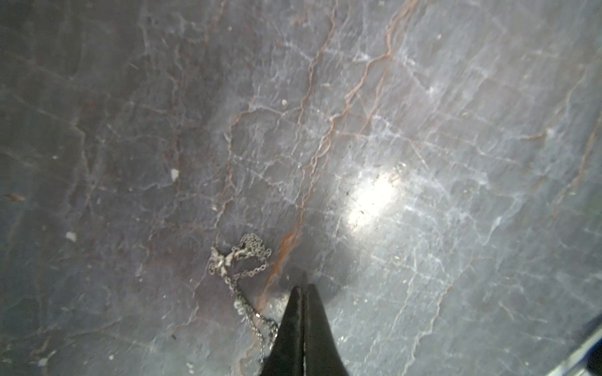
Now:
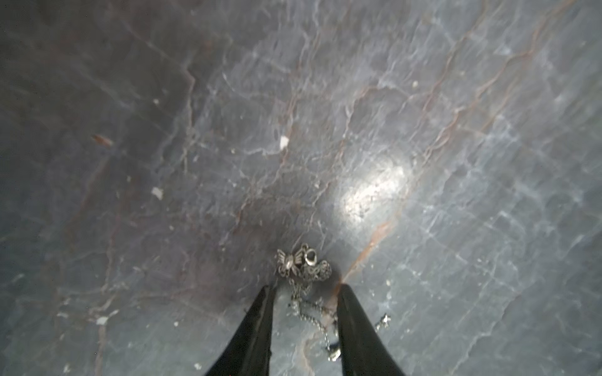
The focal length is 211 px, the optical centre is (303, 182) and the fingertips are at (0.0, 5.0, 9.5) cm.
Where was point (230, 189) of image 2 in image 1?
[135, 223]
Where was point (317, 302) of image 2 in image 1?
[243, 320]
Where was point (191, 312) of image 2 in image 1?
[123, 344]
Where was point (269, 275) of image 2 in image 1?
[189, 299]
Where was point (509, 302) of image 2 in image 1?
[443, 296]
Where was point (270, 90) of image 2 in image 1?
[152, 130]
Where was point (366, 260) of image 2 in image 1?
[280, 272]
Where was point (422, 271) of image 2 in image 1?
[339, 276]
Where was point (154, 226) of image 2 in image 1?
[74, 267]
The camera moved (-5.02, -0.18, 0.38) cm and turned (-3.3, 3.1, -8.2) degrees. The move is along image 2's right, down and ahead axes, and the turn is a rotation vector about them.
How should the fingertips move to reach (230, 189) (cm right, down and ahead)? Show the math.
Match in image 1: (135, 223)
Lens distortion: small
With the camera's turn undone = (135, 223) rotated by (3.3, -3.1, 8.2) degrees = (113, 186)
Parallax in x = 113 - 230 = -117 px
Pixels from centre = 113 - 303 = -190 px
Depth = (focal length * move right - pixels from centre * move ahead) / parallax = (211 * (-5.02) - (-190) * 0.38) / (-117) = (-1059.22 - (-72.2)) / (-117) = -987.02 / (-117) = 8.4 cm
Right of the camera = (x - centre x) * depth / focal length = (230 - 303) * 8.4 / 211 = -2.9 cm
Down from the camera = (y - centre y) * depth / focal length = (189 - 182) * 8.4 / 211 = 0.3 cm
Offset = (right, down, depth) - fingertips = (-2.9, 0.3, 8.4) - (0.0, 5.0, 9.5) = (-2.9, -4.7, -1.1) cm
Between the fingers? no
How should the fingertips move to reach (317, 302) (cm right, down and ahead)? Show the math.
Match in image 1: (243, 320)
Lens distortion: small
With the camera's turn undone = (243, 320) rotated by (3.3, -3.1, 8.2) degrees = (215, 295)
Parallax in x = 215 - 317 = -102 px
Pixels from centre = 215 - 303 = -88 px
Depth = (focal length * move right - pixels from centre * move ahead) / parallax = (211 * (-5.02) - (-88) * 0.38) / (-102) = (-1059.22 - (-33.44)) / (-102) = -1025.78 / (-102) = 10.1 cm
Right of the camera: about 0.7 cm
Down from the camera: about 5.4 cm
Offset = (right, down, depth) - fingertips = (0.7, 5.4, 10.1) - (0.0, 5.0, 9.5) = (0.7, 0.4, 0.6) cm
Between the fingers? yes
